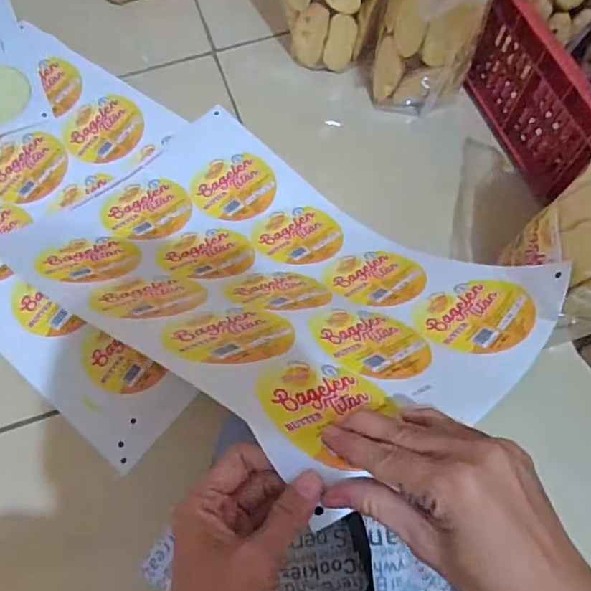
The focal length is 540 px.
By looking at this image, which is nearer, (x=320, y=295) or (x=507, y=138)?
(x=320, y=295)

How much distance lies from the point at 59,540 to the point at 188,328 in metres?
0.272

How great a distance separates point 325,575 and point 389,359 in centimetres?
16.0

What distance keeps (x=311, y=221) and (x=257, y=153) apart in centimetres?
11.9

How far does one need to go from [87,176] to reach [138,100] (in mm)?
119

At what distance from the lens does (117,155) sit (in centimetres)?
64.7

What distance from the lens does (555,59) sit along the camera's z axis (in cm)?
51.6

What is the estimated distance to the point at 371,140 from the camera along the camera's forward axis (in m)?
0.664

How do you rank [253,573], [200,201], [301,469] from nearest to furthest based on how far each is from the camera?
[253,573], [301,469], [200,201]

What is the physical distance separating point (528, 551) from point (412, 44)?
19.22 inches

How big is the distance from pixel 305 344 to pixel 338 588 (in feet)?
0.557

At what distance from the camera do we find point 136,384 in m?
0.557

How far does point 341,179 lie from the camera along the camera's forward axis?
65.5 cm

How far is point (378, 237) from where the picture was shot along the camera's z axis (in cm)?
59.1

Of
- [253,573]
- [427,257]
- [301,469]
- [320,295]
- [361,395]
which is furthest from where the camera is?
[427,257]

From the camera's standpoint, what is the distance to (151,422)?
0.545 meters

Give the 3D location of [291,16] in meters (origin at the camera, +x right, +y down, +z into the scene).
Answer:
(-0.005, -0.326, 0.626)

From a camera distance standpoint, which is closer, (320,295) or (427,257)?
(320,295)

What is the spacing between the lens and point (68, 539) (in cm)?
51.4

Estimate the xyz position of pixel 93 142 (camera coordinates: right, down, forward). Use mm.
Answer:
(-245, -186, 649)

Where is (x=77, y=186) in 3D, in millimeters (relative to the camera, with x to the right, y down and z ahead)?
(-258, -129, 632)

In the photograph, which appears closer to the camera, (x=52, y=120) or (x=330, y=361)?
(x=330, y=361)

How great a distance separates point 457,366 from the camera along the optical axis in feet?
1.377
